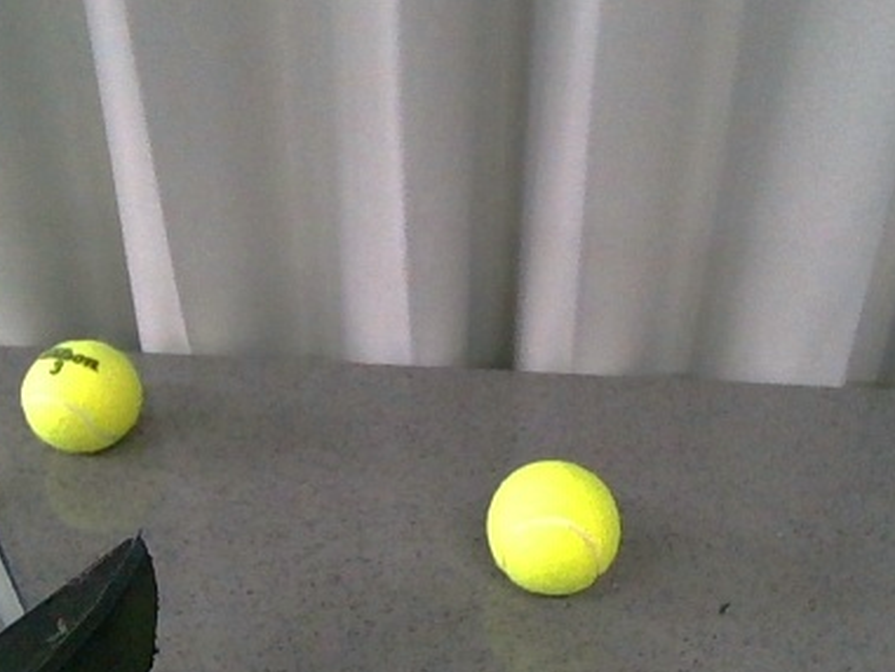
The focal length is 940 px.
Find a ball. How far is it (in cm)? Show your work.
Location: (555, 515)
Edges: (553, 461), (553, 595)
Span in pixels = 595 − 461 = 134 px
Actual span ≈ 6.6 cm
Distance = focal length × actual span / span in pixels = 940 × 6.6 / 134 = 46.3 cm
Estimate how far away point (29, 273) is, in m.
0.682
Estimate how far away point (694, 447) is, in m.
0.608
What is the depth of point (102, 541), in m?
0.514
